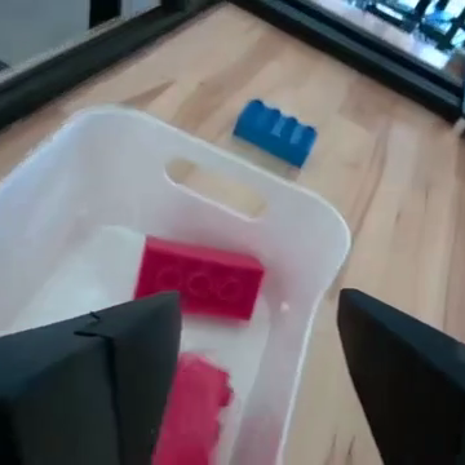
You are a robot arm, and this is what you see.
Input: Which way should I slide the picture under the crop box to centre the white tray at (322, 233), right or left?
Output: left
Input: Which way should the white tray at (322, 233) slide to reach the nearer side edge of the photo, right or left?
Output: right
